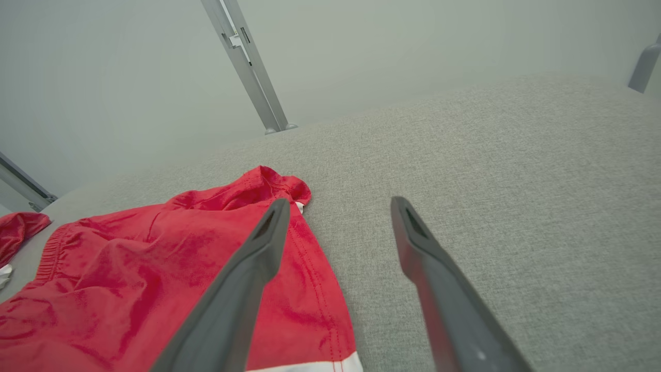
Prompt: Estimate the true distance between the shorts at column 155, row 268 and the surface at column 386, row 232.
[A] 0.09 m [B] 0.02 m [C] 0.04 m [D] 0.19 m
Response: [D] 0.19 m

Prompt: The surface at column 404, row 349 vs the surface at column 250, row 128: is the first one nearer the camera?
[A] No [B] Yes
Response: [B] Yes

Prompt: Camera distance of the surface at column 475, row 133?
[A] 0.08 m [B] 0.04 m [C] 0.28 m [D] 0.15 m
Response: [C] 0.28 m

Prompt: From this vantage point, how far off is the shorts at column 155, row 268?
[A] 0.39 m [B] 0.20 m
Response: [B] 0.20 m

Prompt: Is the surface at column 277, row 312 nearer than 0.1 m to the camera or not?
[A] No [B] Yes
Response: [A] No

Prompt: Which is closer to the camera if you compare the surface at column 154, row 202 and the surface at column 370, row 171?
[A] the surface at column 370, row 171 [B] the surface at column 154, row 202
Response: [A] the surface at column 370, row 171

